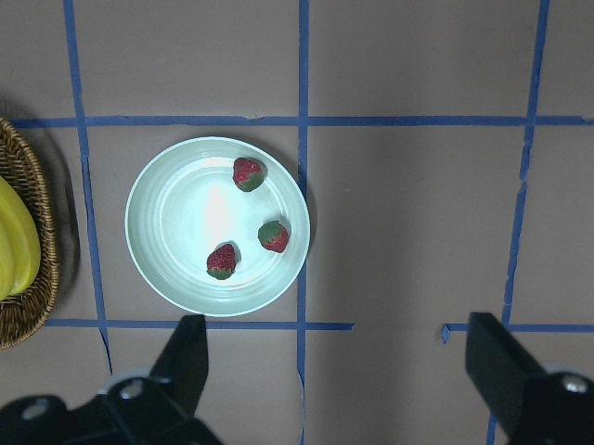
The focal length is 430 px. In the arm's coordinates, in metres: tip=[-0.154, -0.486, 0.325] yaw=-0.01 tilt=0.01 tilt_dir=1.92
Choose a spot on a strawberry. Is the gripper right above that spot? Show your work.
Strawberry: pixel (273, 235)
Where the gripper would land: (322, 197)
Error right in the picture ≈ -0.052 m
Error up in the picture ≈ -0.036 m
Picture right, in the arm's axes = (cos(yaw), sin(yaw)) = (cos(-0.01), sin(-0.01)) = (1.000, -0.010)
Picture up, in the arm's axes = (-sin(yaw), cos(yaw)) = (0.010, 1.000)
Move = error right * picture right + error up * picture up = -0.052 * (1.000, -0.010) + (-0.036) * (0.010, 1.000) = (-0.052, -0.035) m
New position = tip + move = (-0.154, -0.486) + (-0.052, -0.035) = (-0.206, -0.521) m
Distance to move = sqrt((-0.052)^2 + (-0.035)^2) = 0.063 m
Lined up (within 0.02 m)? 0.063 >= 0.02, so no
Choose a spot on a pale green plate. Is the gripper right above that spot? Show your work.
Pale green plate: pixel (187, 208)
Where the gripper would land: (322, 197)
Error right in the picture ≈ -0.147 m
Error up in the picture ≈ -0.008 m
Picture right, in the arm's axes = (cos(yaw), sin(yaw)) = (cos(-0.01), sin(-0.01)) = (1.000, -0.010)
Picture up, in the arm's axes = (-sin(yaw), cos(yaw)) = (0.010, 1.000)
Move = error right * picture right + error up * picture up = -0.147 * (1.000, -0.010) + (-0.008) * (0.010, 1.000) = (-0.147, -0.007) m
New position = tip + move = (-0.154, -0.486) + (-0.147, -0.007) = (-0.301, -0.493) m
Distance to move = sqrt((-0.147)^2 + (-0.007)^2) = 0.147 m
Lined up (within 0.02 m)? 0.147 >= 0.02, so no
